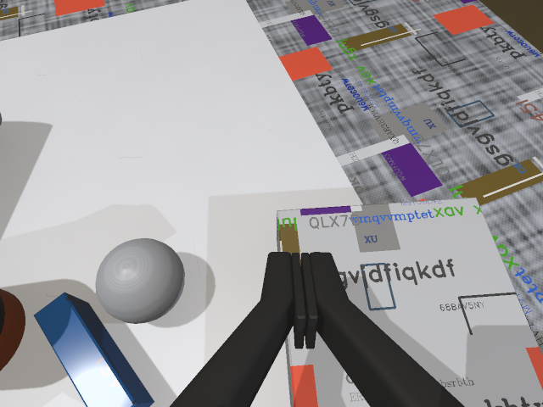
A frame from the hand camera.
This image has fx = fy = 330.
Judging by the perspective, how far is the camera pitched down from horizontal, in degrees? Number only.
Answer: 61
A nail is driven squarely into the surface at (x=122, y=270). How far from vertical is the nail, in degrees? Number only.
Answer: 7
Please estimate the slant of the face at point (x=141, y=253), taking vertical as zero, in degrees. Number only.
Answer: 65
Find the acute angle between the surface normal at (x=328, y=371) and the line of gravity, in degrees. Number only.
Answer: 0
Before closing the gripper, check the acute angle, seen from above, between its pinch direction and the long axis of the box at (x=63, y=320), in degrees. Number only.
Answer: 46
